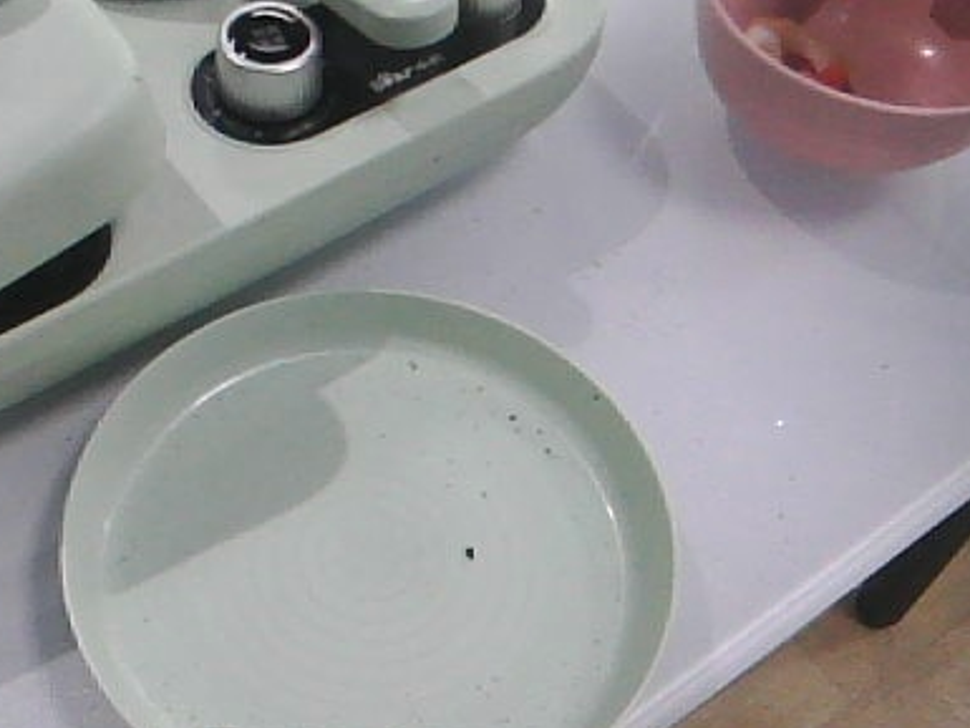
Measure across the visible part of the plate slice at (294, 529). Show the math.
Real size ≈ 18.4 cm
Edge pixels: (71, 481), (667, 610)
Apparent size = √((667 − 71)² + (610 − 481)²) = 610 px
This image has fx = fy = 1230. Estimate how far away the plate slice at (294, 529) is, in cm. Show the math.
Depth = focal length × real size ÷ apparent size = 1230 × 18.4 ÷ 610 = 37.1 cm
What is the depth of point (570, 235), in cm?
45.8
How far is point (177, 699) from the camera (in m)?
0.36
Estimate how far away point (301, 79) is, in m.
0.38
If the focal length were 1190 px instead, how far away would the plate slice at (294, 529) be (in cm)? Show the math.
Depth = focal length × real size ÷ apparent size = 1190 × 18.4 ÷ 610 = 35.9 cm
